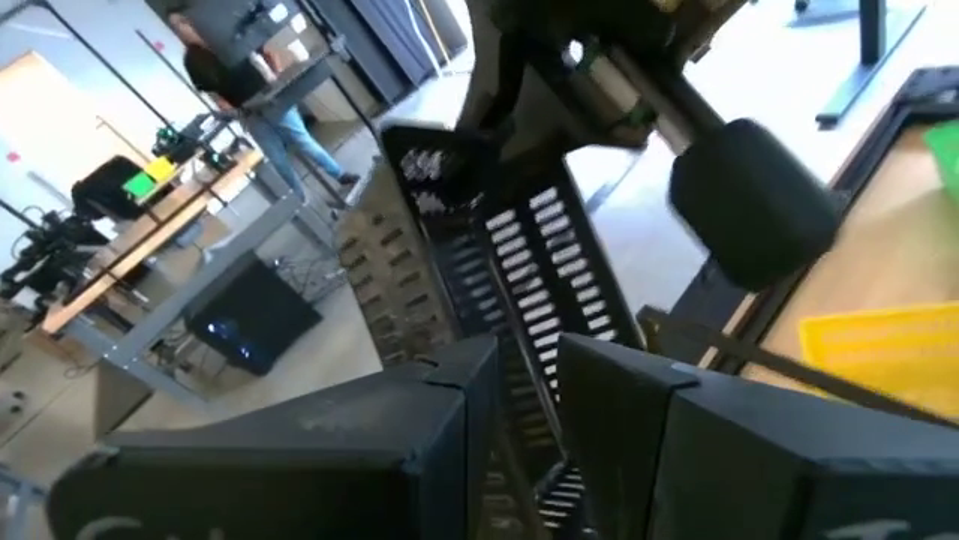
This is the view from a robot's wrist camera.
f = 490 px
Q: lateral offset of the yellow basket at (887, 350) from the gripper fingers?
A: right by 31 cm
Q: Looking down the gripper's axis, how far ahead of the tips is the yellow basket at (887, 350)?
A: approx. 24 cm
